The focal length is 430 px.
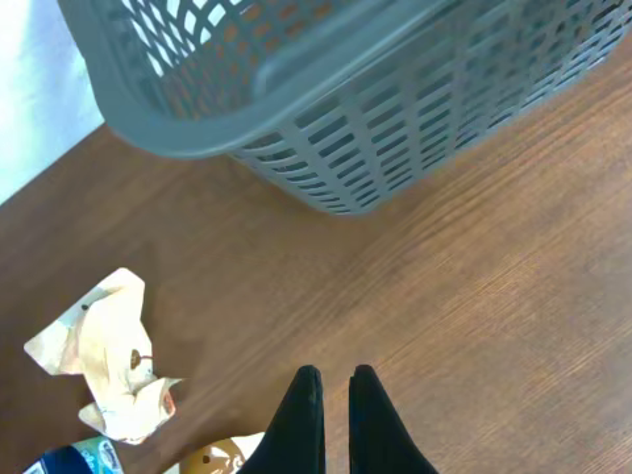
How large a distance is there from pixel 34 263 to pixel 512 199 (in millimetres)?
593

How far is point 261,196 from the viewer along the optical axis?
0.51 m

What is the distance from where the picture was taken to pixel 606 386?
348 mm

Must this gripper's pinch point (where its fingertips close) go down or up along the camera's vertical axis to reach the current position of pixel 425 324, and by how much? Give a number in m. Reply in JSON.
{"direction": "down", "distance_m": 0.051}

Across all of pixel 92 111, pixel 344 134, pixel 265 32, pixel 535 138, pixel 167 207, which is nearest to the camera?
pixel 344 134

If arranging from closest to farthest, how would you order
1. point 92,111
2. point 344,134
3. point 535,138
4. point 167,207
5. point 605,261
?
1. point 344,134
2. point 605,261
3. point 535,138
4. point 167,207
5. point 92,111

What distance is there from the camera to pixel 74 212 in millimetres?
589

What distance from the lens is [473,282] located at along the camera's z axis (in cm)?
40.6

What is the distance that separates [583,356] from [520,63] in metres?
0.26

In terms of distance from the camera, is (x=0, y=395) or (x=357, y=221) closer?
(x=357, y=221)

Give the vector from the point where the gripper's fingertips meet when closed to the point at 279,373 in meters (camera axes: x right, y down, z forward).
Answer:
(-0.043, 0.106, 0.348)

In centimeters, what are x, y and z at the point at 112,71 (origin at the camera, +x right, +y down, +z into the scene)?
(-10.2, -8.3, 22.3)

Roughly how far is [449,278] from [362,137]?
0.20 m

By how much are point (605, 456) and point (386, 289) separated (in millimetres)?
235

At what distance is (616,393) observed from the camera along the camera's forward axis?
0.34 metres

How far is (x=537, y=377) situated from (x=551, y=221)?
14.7 cm

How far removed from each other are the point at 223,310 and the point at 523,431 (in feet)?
1.06

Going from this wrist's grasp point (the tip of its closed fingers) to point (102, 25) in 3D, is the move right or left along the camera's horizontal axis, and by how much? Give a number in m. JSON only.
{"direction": "left", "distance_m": 0.123}

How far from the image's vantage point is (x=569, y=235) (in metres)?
0.39

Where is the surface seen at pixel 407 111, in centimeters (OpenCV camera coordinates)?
(6.0, -8.3, 27.7)

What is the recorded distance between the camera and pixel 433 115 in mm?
305

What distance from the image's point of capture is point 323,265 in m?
0.46

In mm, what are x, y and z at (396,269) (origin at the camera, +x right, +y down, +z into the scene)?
(83, 33, 433)

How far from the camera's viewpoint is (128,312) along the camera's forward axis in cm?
47.8

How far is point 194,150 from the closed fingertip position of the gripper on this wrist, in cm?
13.7

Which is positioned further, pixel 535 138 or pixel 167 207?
pixel 167 207

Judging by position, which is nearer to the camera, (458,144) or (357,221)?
(458,144)
